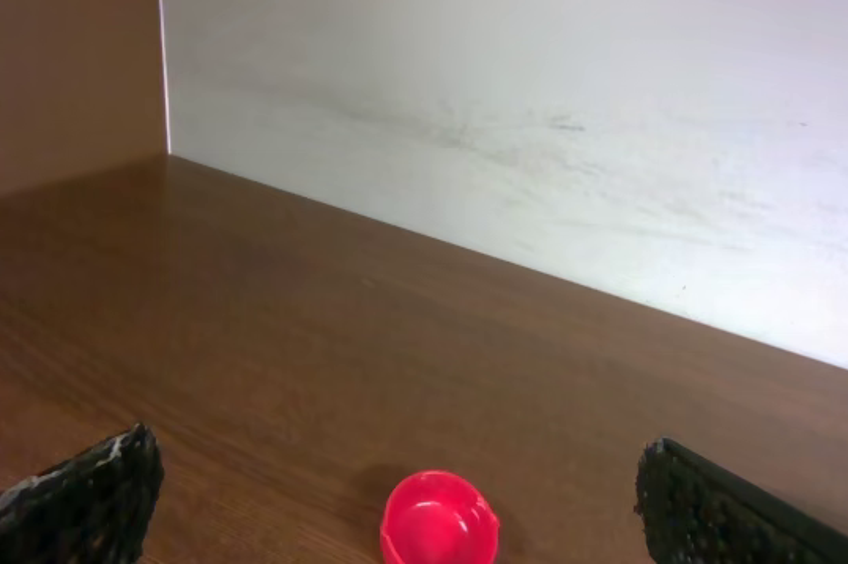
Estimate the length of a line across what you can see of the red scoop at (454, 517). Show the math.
Physical size ≈ 5.9 cm
Edge pixels: (383, 517), (495, 517)
Size in pixels = 495 - 383 = 112 px
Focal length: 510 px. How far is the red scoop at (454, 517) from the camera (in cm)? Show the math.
Distance = focal length · physical size / size in pixels = 510 · 5.9 / 112 = 26.9 cm
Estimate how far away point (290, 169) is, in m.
0.677
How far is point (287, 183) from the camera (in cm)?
68.7
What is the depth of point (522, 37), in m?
0.534
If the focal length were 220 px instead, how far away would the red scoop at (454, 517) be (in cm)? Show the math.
Distance = focal length · physical size / size in pixels = 220 · 5.9 / 112 = 11.6 cm
